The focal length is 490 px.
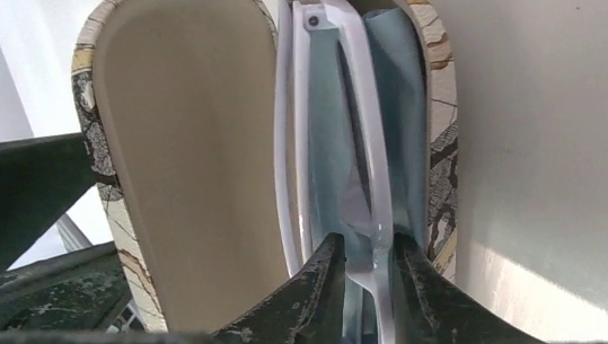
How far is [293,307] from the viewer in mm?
89

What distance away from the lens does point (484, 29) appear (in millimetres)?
112

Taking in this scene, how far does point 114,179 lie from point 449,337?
3.26 inches

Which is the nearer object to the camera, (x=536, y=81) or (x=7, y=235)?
(x=536, y=81)

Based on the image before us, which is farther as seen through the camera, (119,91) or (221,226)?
(221,226)

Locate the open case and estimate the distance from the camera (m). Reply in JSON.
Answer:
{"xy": [174, 118], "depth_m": 0.123}

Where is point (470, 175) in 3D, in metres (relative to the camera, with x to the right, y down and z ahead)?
(0.047, 0.001, 0.130)

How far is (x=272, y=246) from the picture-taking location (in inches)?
6.03

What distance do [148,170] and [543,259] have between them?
0.336ft

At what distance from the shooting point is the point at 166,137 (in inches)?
4.84

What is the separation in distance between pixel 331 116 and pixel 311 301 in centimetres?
4.8

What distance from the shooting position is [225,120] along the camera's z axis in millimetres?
131

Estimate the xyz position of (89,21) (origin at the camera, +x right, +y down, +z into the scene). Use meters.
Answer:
(-0.043, -0.030, 0.106)

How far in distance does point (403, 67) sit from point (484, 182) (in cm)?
4.1

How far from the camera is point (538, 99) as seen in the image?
107 millimetres

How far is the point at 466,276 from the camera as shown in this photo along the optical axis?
0.477 ft

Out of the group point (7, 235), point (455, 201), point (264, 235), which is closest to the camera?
point (455, 201)

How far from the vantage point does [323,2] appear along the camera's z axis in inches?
4.43
